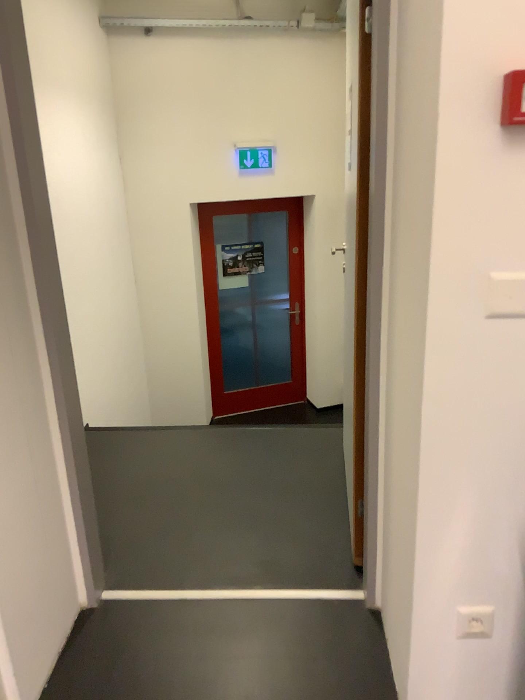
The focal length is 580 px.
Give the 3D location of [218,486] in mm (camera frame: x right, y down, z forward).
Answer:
(-194, 657, 2631)

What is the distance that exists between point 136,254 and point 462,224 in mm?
3943

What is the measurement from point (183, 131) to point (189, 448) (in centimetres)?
276

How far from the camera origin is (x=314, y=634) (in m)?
1.78

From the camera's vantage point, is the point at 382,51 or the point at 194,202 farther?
the point at 194,202

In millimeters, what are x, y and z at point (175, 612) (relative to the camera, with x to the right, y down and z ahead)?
(-283, 887, 1898)

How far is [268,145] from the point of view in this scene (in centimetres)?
485

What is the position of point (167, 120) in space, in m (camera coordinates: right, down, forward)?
(-0.74, -1.74, 4.53)

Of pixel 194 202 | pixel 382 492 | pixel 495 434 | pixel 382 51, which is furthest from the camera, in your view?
pixel 194 202

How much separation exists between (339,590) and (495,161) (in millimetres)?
1495

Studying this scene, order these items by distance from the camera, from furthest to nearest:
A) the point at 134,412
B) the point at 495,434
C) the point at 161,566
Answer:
the point at 134,412
the point at 161,566
the point at 495,434

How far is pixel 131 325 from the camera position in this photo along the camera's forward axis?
457cm

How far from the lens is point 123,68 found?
4312 mm

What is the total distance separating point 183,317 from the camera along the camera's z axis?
4.93 metres

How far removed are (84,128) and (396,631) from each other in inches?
132

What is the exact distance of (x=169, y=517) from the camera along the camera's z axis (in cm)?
241

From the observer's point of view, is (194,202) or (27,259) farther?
(194,202)

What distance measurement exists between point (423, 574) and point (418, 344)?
0.53 m

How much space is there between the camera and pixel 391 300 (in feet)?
5.06

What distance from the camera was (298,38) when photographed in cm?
470

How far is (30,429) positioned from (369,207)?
1.15 metres

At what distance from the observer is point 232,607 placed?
75.2 inches

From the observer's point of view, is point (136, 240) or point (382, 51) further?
point (136, 240)
